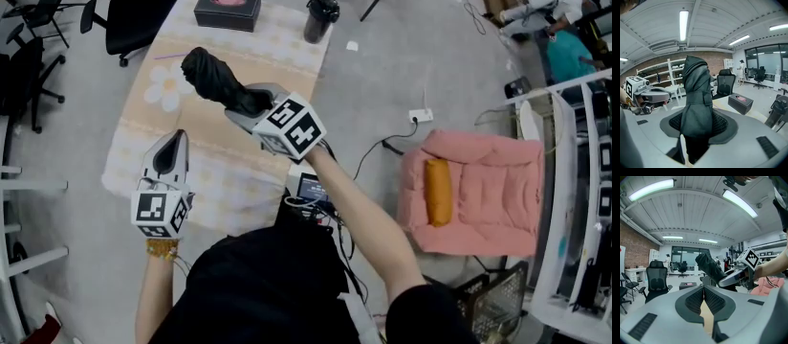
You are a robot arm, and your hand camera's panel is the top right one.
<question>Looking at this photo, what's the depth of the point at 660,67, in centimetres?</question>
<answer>224.9 centimetres</answer>
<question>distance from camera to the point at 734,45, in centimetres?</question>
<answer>303.7 centimetres</answer>
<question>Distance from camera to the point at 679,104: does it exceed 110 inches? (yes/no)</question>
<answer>no</answer>
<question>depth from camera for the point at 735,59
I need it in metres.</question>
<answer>3.842 metres</answer>
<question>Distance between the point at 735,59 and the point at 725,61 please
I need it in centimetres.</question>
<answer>123.5 centimetres</answer>
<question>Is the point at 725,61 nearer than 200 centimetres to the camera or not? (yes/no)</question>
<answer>no</answer>
